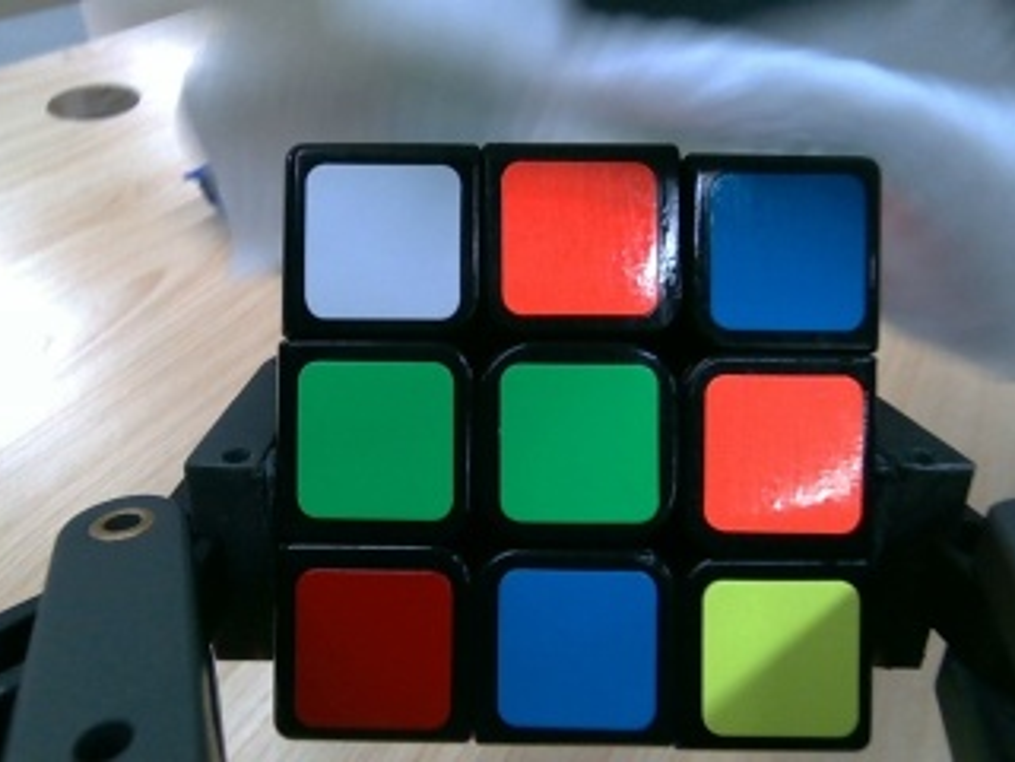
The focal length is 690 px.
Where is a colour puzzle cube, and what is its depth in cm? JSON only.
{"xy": [578, 366], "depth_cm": 6.9}
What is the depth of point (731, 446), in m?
0.068
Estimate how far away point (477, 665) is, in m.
0.071
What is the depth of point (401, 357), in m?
0.070
